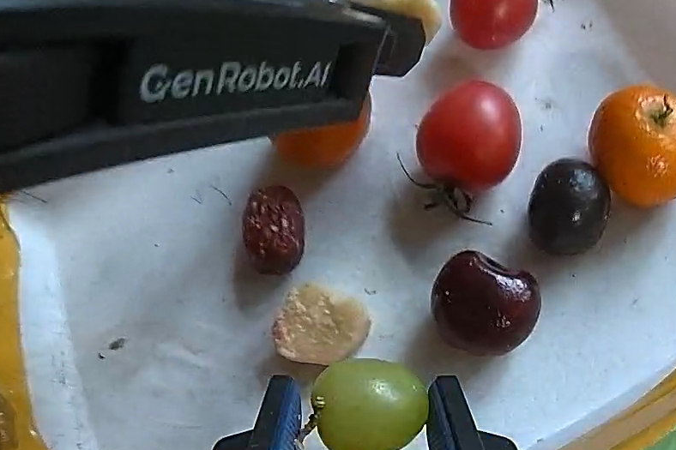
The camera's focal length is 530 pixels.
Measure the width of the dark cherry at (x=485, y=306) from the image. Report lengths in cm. Around 2.9 centimeters, I'd say.
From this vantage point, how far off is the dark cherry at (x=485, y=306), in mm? It's about 133 millimeters away.
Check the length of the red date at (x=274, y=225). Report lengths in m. close to 0.029 meters
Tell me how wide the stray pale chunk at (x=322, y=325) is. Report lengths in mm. About 26 millimeters, judging by the image.
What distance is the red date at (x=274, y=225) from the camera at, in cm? Its depth is about 16.5 centimeters.
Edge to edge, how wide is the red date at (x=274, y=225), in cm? roughly 2.0 centimeters
